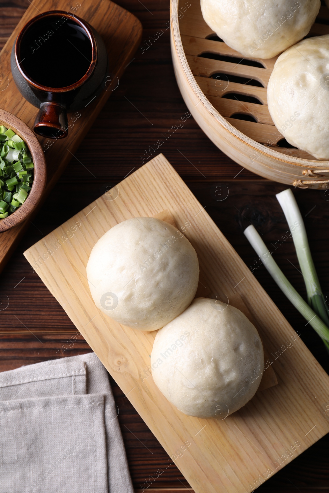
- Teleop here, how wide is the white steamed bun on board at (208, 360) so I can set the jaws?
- 8.9 centimetres
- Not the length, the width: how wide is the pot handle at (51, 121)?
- 2.6 centimetres
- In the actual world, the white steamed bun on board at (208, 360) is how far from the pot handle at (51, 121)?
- 22.0 centimetres
